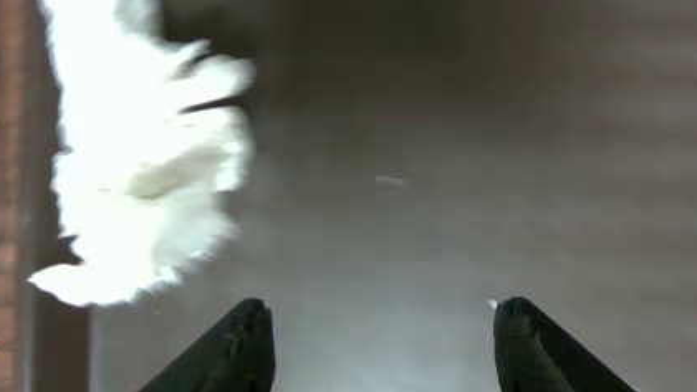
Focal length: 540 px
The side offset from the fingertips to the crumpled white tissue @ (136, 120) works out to 61 millimeters to the left.
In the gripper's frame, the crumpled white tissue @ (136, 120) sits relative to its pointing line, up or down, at 16 millimeters up.
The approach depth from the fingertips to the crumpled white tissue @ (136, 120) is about 52 millimeters.
